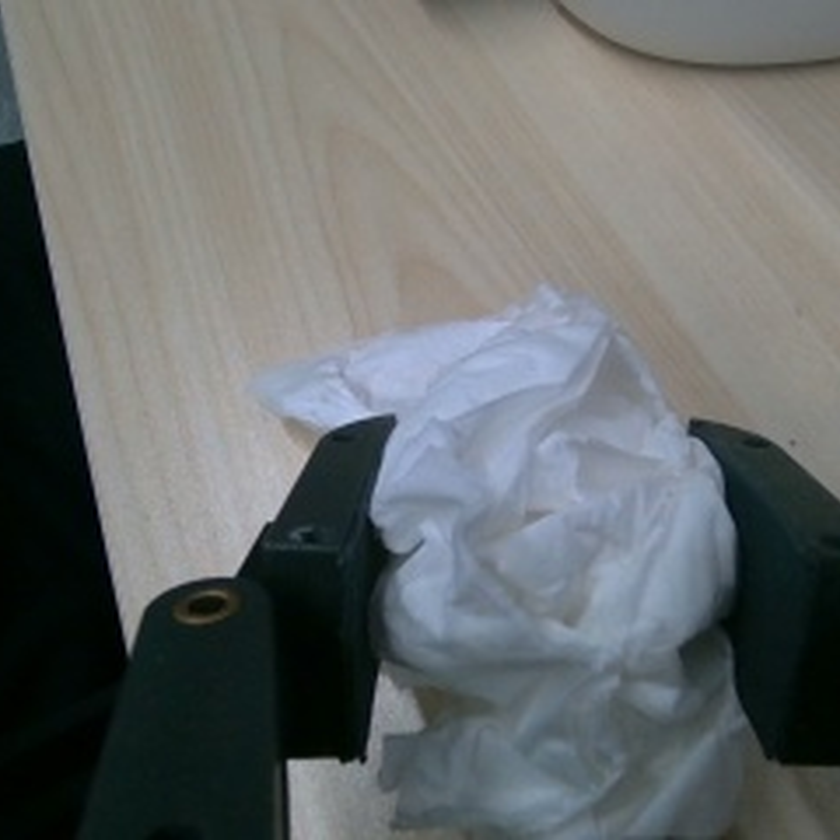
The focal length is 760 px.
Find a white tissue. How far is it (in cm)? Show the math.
Location: (544, 596)
Edge pixels: (381, 639), (730, 526)
Size in the image = sqrt((730 - 381)^2 + (639 - 526)^2) = 367 px
Real size: about 3.6 cm
Depth = focal length * real size / size in the image = 760 * 3.6 / 367 = 7.5 cm
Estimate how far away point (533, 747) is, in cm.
7.2
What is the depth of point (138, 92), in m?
0.18
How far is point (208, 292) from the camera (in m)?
0.15
